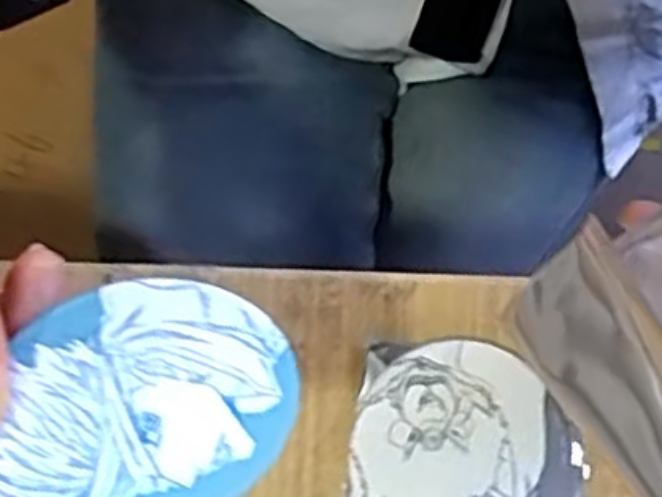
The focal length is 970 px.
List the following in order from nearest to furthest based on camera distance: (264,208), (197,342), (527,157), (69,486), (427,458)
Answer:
(69,486)
(197,342)
(427,458)
(264,208)
(527,157)

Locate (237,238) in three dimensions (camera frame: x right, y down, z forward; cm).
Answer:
(-4.0, -0.5, 42.6)

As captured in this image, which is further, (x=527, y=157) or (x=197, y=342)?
(x=527, y=157)

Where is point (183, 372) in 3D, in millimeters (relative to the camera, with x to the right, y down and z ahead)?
(-30, 25, 209)

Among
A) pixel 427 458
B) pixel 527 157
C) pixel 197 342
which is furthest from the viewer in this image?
pixel 527 157

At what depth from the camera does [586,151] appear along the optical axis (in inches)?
19.11

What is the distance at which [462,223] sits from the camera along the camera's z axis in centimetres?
48.0

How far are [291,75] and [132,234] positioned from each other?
0.100 m

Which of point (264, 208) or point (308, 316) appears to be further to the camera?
point (264, 208)

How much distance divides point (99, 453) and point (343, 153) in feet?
0.923

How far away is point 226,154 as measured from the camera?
43.3 cm

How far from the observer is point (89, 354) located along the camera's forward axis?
8.36 inches

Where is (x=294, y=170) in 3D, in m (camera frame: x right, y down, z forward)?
(-0.016, -0.036, 0.437)

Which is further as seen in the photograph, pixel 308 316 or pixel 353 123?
pixel 353 123

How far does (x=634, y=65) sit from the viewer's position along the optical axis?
46.2 cm

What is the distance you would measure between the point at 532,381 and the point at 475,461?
28 millimetres

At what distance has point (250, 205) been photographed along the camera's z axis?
1.407 ft

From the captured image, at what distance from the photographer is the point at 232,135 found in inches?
17.08

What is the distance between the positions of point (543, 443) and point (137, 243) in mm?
212

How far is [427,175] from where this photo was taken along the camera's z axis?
48.3cm

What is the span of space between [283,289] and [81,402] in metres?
0.110

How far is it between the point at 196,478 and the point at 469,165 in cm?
30.7

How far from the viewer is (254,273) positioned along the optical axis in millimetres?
307
